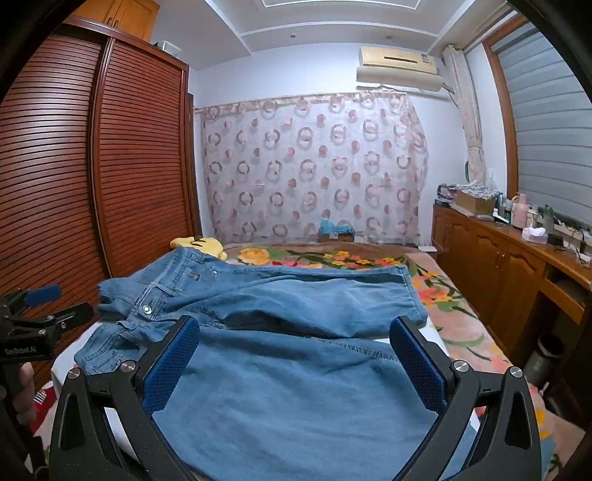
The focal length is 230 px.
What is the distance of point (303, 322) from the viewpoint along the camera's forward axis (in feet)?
1.04

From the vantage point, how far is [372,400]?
0.674 ft

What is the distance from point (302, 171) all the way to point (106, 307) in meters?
2.02

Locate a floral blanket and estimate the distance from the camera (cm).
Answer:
(333,259), 130.1 cm

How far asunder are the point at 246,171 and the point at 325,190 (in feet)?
2.69

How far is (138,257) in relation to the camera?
101.4cm

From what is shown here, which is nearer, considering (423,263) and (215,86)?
(423,263)

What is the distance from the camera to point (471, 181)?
1.45m

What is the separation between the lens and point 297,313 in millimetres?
329

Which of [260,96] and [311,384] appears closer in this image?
[311,384]

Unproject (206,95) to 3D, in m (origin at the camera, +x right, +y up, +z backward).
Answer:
(-0.982, 1.766, -2.001)

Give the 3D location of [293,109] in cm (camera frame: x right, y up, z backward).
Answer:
(-0.2, 137.9, -190.9)

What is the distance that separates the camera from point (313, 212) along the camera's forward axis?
217.3 cm

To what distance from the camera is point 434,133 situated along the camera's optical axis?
5.434 ft

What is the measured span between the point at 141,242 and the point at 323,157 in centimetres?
168.6

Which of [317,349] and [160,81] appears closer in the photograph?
[317,349]

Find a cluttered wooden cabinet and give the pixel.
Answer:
[518,252]

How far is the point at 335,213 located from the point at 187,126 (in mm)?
1508

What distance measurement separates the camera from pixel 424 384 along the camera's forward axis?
6.9 centimetres
